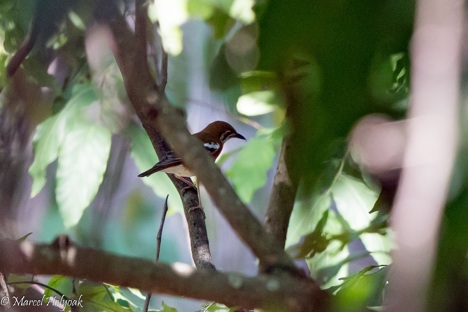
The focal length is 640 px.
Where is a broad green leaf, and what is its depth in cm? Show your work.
Pixel: (55, 135)
Edge pixels: (31, 197), (84, 85)
Apparent span = sqrt((84 - 31)**2 + (197 - 85)**2) = 124 px
True span ~ 18.0 cm
Distance from the camera = focal length * true span / apparent span = 640 * 18.0 / 124 = 92.9 cm
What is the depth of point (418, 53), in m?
0.442
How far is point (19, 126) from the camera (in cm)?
106.4
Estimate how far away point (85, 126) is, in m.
0.947
